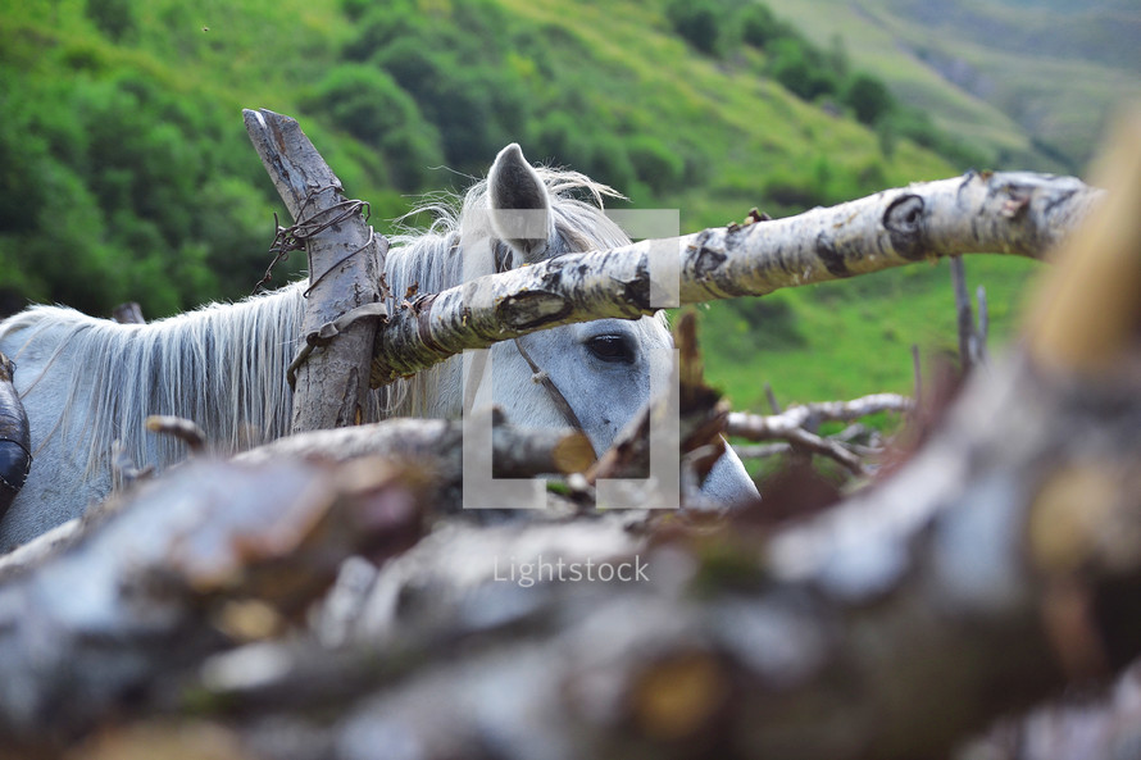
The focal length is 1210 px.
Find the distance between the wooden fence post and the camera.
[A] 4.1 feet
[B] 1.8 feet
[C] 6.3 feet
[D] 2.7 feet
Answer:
[C]
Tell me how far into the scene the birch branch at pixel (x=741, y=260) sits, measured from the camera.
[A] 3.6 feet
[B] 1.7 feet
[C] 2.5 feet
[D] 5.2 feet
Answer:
[D]
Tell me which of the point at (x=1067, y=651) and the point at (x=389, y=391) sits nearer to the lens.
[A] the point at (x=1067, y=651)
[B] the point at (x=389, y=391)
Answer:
[A]
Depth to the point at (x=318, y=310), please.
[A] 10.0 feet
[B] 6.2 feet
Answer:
[B]
